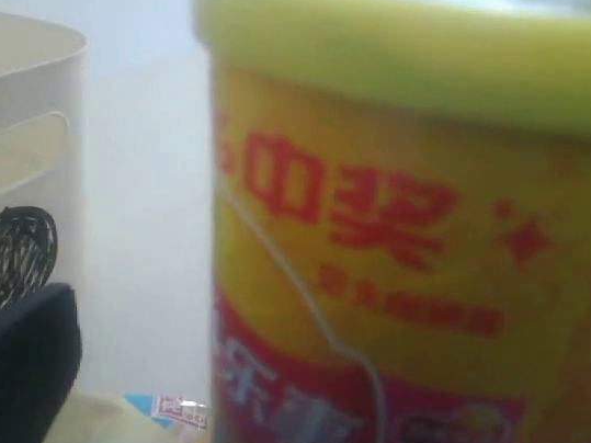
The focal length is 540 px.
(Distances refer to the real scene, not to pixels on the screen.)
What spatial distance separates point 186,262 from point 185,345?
7.3 centimetres

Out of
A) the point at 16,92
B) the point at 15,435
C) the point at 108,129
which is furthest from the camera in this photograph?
the point at 108,129

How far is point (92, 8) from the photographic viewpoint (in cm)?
59.1

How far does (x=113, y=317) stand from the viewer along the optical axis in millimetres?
307

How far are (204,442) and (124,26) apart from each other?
0.575 m

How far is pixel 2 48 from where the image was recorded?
0.300 m

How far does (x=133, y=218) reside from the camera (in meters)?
0.391

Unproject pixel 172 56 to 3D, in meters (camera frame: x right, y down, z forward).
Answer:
(-0.171, -0.230, 0.749)

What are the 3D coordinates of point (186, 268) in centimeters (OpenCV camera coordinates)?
(-6.8, 2.9, 34.4)

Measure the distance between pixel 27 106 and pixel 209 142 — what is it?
0.283 meters

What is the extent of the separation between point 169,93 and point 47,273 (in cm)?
37.8

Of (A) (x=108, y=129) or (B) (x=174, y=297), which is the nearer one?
(B) (x=174, y=297)

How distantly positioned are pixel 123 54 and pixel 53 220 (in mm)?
441

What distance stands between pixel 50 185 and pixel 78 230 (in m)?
0.042

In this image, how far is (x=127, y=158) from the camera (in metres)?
0.473

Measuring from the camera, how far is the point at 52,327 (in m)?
0.104

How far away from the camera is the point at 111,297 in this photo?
321 mm

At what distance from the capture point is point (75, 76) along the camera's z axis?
26.1 centimetres

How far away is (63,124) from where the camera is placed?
25.9 centimetres

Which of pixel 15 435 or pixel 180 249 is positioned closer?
pixel 15 435

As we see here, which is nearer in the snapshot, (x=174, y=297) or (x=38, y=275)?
(x=38, y=275)

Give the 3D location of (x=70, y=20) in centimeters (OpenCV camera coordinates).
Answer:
(-23.5, -21.1, 56.6)

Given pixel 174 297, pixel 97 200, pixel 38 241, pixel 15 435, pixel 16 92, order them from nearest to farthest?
pixel 15 435, pixel 16 92, pixel 38 241, pixel 174 297, pixel 97 200
